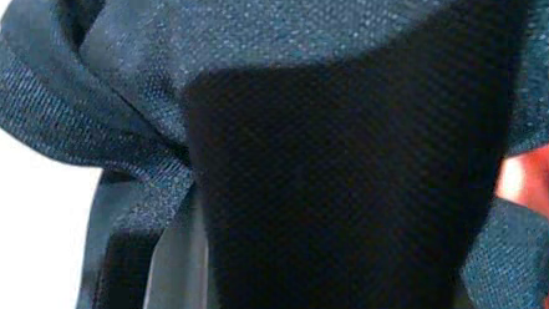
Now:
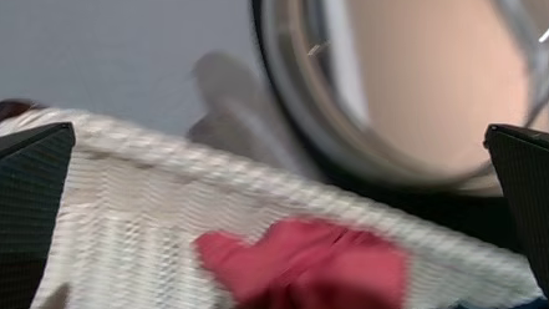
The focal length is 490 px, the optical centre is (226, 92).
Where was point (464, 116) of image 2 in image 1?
out of view
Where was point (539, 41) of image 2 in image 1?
out of view
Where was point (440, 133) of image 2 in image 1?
out of view
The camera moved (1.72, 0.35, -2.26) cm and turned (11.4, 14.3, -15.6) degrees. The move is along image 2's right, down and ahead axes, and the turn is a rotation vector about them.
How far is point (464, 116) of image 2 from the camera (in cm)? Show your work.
Match in image 1: out of view, so can't triangulate
Depth: about 34.2 cm
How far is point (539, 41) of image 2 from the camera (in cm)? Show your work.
Match in image 1: out of view, so can't triangulate
Depth: about 30.3 cm
